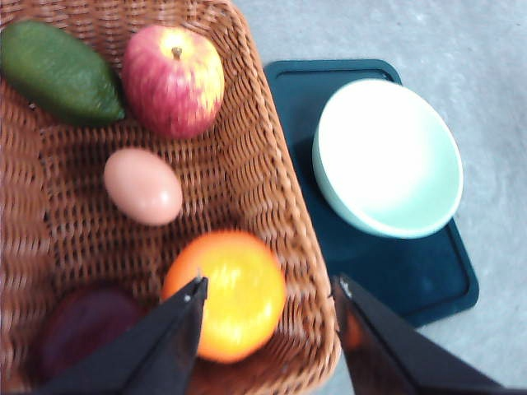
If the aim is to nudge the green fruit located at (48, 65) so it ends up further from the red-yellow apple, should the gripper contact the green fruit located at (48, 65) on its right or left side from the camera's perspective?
right
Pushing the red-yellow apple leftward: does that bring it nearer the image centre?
no
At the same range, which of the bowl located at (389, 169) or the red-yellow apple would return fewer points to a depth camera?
the red-yellow apple
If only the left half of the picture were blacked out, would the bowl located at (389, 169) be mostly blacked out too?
no
